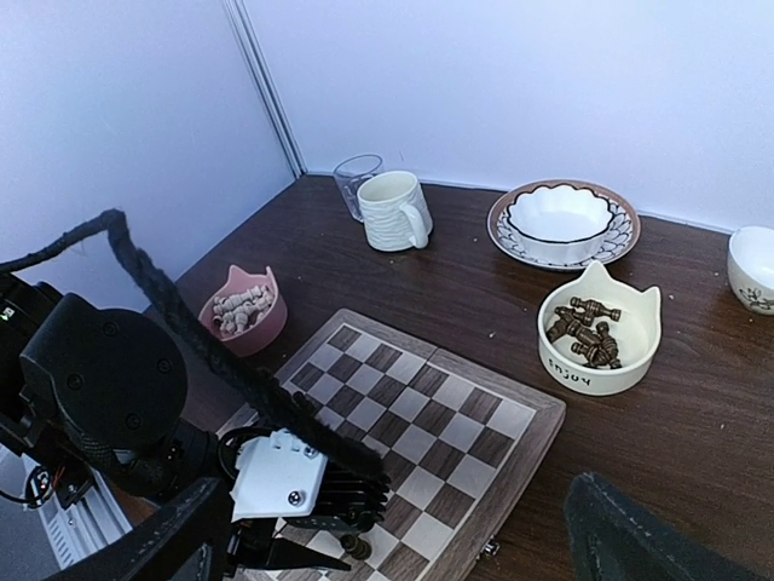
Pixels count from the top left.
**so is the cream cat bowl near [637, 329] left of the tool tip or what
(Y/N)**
N

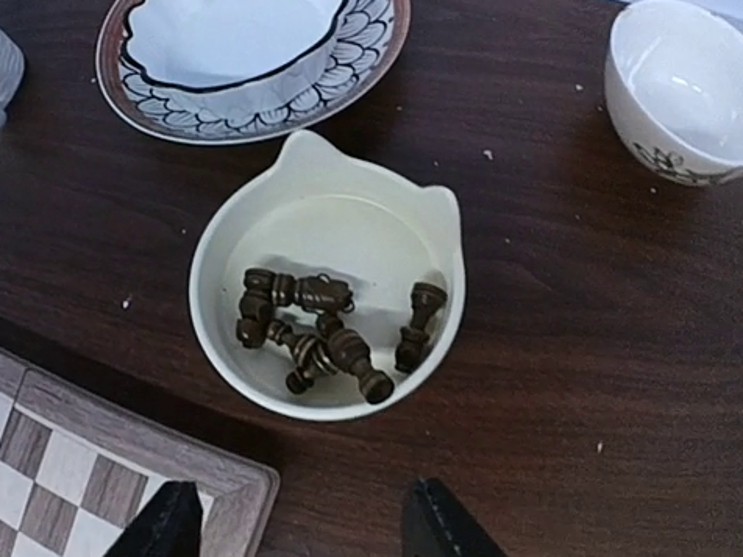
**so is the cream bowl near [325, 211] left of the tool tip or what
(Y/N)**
N

